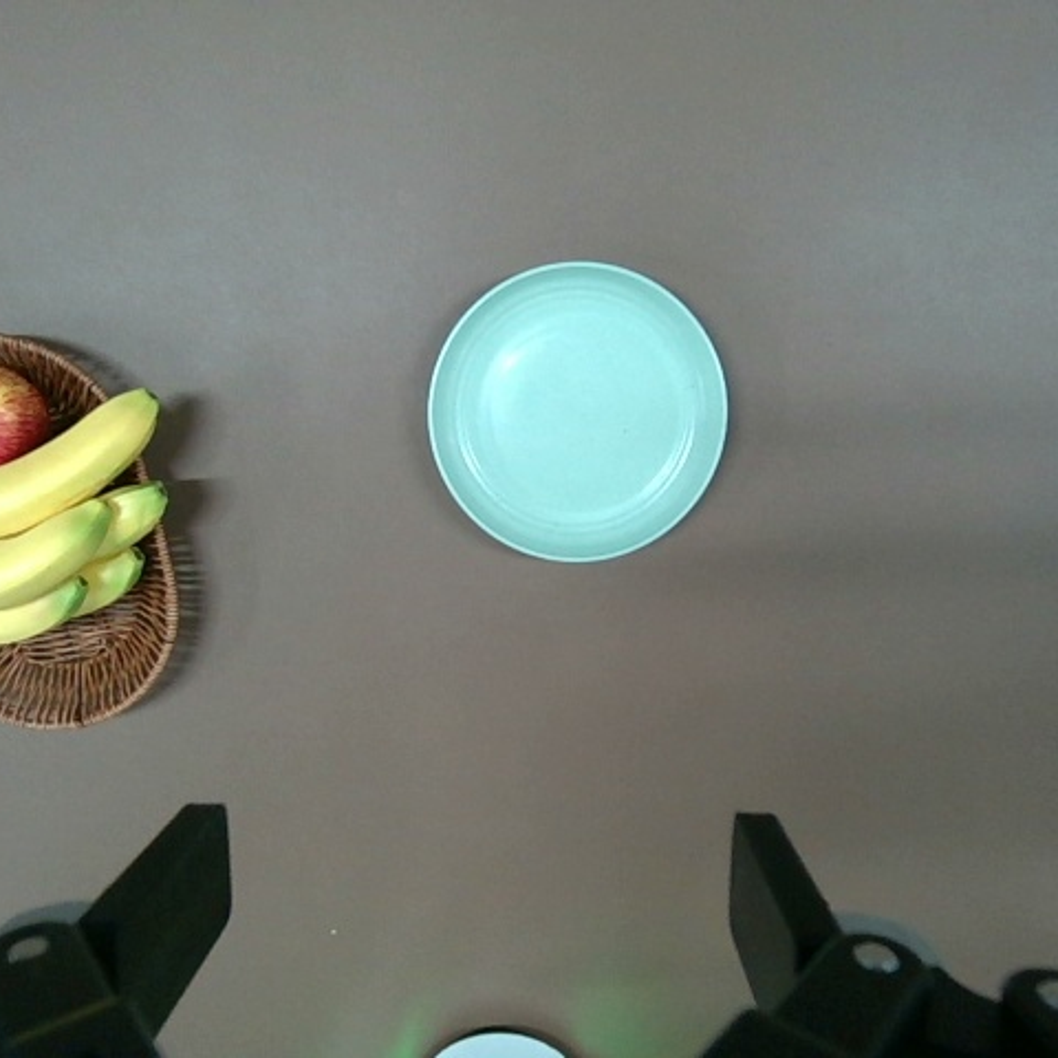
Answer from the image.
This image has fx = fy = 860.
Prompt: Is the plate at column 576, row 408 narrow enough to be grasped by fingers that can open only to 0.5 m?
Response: yes

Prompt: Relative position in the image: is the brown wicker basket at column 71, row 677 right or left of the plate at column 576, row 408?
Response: left

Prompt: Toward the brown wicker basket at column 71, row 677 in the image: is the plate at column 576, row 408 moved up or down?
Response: down

